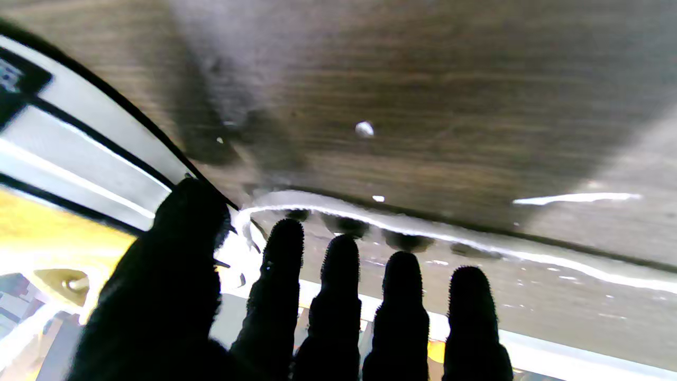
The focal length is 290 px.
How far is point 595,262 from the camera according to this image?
0.108 m

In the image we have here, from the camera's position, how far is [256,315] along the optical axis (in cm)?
9.9

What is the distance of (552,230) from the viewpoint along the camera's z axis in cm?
9.9

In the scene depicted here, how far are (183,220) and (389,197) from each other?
6.9 centimetres

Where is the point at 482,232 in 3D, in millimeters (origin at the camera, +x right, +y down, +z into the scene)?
(61, 11, 114)

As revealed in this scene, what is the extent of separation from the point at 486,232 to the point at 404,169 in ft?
0.166

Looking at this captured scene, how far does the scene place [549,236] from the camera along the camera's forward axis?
103 mm

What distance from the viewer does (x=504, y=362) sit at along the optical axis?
0.308ft

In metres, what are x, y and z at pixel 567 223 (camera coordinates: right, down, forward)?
(0.077, 0.006, 0.092)

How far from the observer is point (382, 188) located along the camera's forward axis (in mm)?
103

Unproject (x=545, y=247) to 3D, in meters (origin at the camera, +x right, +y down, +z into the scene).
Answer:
(0.083, 0.016, 0.110)

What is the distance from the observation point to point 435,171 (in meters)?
0.085

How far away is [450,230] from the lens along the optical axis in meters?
0.117

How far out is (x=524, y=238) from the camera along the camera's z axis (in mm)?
110
